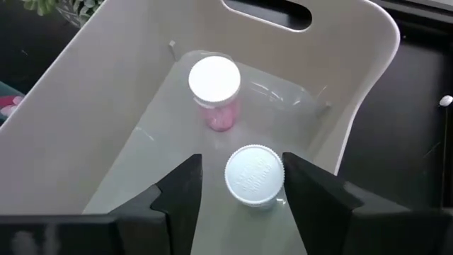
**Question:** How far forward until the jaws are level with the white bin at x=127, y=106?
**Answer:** roughly 5.5 cm

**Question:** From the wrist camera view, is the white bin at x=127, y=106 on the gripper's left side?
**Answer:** yes

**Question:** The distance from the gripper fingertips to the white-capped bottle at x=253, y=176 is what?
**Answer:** roughly 1.2 cm

